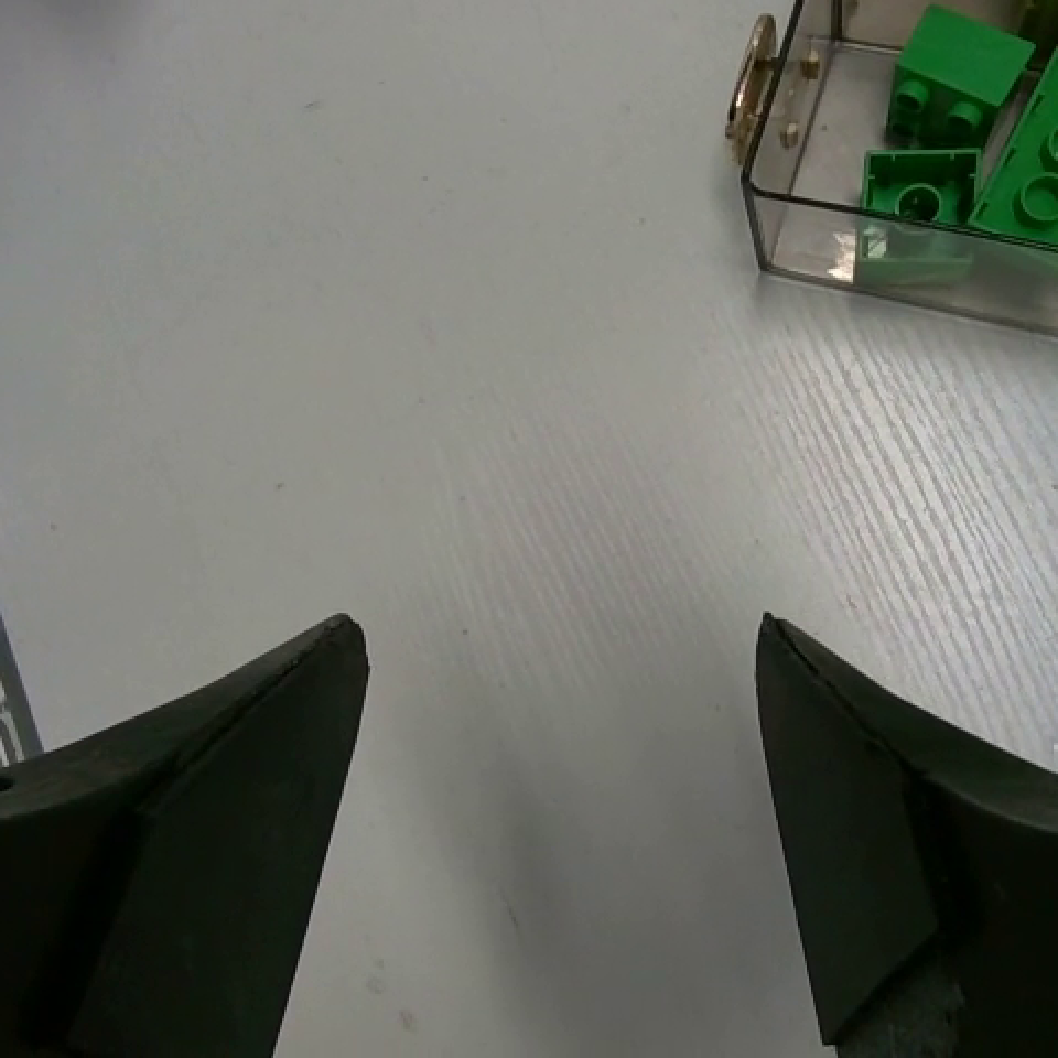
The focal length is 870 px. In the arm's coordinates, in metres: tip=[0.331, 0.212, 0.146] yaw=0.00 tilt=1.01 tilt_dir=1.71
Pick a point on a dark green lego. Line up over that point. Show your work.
Dark green lego: pixel (959, 67)
Where the gripper would land: (666, 639)
Offset right in the image ≈ 0.088 m
Offset up in the image ≈ 0.156 m
Image right, in the arm's axes = (cos(yaw), sin(yaw)) = (cos(0.00), sin(0.00)) = (1.000, 0.000)
Image up, in the arm's axes = (-sin(yaw), cos(yaw)) = (0.000, 1.000)
Move = offset right · image right + offset up · image up = 0.088 · (1.000, 0.000) + 0.156 · (0.000, 1.000) = (0.088, 0.156) m
Goal = tip + move = (0.331, 0.212) + (0.088, 0.156) = (0.419, 0.368) m
Length of the move = √(0.088² + 0.156²) = 0.179 m
Already lined up (within 0.02 m)? 0.179 ≥ 0.02, so no
